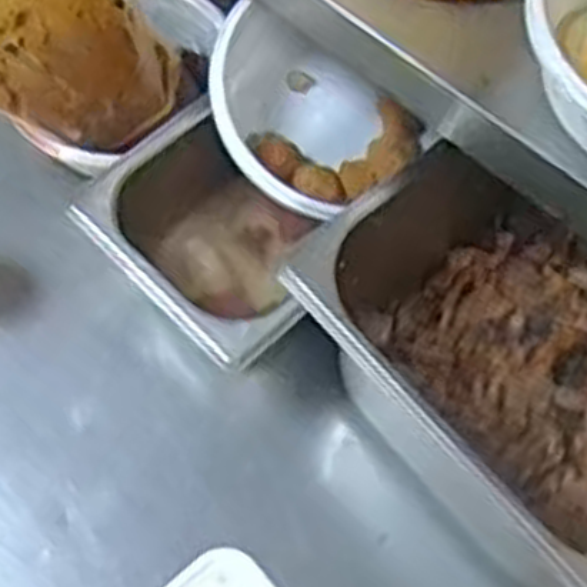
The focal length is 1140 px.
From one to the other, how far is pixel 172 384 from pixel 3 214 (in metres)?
0.186

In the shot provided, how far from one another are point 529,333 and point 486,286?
43mm

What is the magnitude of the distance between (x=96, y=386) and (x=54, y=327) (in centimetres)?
5.4

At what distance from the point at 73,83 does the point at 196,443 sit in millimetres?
256

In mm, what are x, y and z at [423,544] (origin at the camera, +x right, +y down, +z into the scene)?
(81, 156, 728)

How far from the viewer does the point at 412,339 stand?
77.8cm

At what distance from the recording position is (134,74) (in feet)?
2.665

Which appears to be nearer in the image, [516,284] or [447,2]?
[447,2]

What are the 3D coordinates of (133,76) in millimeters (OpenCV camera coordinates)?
(-116, -157, 811)

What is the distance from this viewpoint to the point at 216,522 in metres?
0.730

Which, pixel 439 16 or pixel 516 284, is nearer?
pixel 439 16

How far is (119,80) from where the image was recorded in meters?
0.802

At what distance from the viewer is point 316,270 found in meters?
0.648

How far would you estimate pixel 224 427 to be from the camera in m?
0.762

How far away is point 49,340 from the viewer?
2.569ft

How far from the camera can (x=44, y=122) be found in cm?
77.0

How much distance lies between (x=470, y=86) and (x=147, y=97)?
30.5 cm

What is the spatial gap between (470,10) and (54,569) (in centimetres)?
41.4

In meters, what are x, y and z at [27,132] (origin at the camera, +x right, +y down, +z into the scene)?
(-0.181, -0.110, 0.765)

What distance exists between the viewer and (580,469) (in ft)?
2.416
